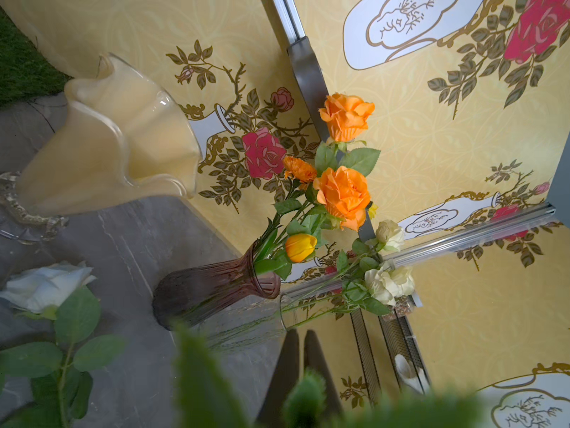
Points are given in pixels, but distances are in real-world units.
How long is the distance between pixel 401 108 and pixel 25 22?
691 millimetres

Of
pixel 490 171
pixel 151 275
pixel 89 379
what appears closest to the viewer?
pixel 89 379

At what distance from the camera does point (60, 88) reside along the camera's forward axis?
40.9 centimetres

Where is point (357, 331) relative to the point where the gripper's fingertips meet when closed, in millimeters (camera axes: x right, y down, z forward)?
(227, 298, 655)

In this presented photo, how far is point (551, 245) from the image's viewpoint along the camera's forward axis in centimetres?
65.9

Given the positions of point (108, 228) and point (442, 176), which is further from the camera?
point (442, 176)

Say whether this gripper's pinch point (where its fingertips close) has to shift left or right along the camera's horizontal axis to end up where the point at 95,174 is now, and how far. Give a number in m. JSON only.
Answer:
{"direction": "left", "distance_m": 0.186}

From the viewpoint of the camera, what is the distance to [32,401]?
280 mm

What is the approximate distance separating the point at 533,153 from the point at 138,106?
886 millimetres

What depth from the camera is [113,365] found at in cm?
35.9

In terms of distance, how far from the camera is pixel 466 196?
2.243ft

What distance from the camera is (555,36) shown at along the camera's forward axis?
0.426 metres

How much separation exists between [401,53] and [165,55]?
438 mm

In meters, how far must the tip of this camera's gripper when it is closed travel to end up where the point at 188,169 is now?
0.250

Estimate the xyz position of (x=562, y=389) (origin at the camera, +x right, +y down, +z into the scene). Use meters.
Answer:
(0.612, 0.361, 0.501)

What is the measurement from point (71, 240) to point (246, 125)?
1.165ft

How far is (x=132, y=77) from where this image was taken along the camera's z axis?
0.257 m

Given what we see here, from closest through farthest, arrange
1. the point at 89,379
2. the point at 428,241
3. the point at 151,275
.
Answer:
1. the point at 89,379
2. the point at 151,275
3. the point at 428,241

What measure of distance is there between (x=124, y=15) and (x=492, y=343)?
103.6 centimetres

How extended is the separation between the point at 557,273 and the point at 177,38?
1052 mm

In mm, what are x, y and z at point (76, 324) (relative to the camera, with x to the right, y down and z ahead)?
(-249, 124, 303)

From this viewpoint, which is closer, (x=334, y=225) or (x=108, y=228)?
(x=334, y=225)

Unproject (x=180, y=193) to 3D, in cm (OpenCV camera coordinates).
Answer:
(-11.5, -2.2, 27.2)

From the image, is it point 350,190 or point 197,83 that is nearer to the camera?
point 350,190

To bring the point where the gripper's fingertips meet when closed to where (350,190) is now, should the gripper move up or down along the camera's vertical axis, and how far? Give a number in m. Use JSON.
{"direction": "up", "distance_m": 0.075}

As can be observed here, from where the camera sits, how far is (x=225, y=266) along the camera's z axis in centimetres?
42.7

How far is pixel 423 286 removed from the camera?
0.763 metres
